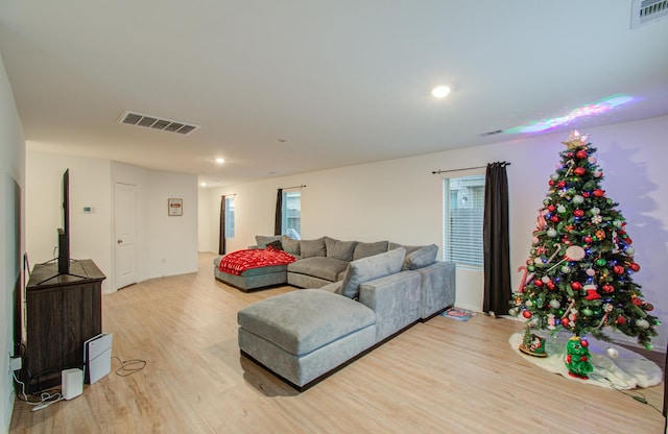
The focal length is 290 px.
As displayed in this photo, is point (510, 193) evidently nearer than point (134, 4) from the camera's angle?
No

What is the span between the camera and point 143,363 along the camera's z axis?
283cm

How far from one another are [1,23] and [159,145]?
2.79 m

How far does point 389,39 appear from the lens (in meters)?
1.67

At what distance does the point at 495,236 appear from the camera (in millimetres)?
3998

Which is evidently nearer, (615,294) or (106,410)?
(106,410)

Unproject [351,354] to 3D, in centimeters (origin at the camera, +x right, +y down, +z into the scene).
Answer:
(16, 131, 277)

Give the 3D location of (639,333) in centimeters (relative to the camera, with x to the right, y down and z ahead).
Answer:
(272, 104, 258)

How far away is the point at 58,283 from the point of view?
2.46m

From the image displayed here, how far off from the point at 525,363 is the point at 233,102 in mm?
3734

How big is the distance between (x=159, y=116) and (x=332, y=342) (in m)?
2.84

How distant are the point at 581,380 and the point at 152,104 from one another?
15.0ft

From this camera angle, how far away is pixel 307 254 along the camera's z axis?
255 inches

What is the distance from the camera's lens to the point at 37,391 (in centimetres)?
237

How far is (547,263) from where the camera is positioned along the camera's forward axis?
9.70 ft

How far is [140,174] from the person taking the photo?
20.4ft

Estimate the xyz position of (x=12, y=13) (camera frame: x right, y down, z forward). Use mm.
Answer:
(-1615, -1023, 1452)

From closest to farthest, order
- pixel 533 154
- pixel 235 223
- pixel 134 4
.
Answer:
pixel 134 4
pixel 533 154
pixel 235 223

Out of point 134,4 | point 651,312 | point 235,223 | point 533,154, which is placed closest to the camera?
point 134,4

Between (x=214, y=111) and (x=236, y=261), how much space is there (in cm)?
352

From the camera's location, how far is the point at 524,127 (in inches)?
134

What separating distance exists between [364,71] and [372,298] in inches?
84.3

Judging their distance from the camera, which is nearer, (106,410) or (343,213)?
(106,410)
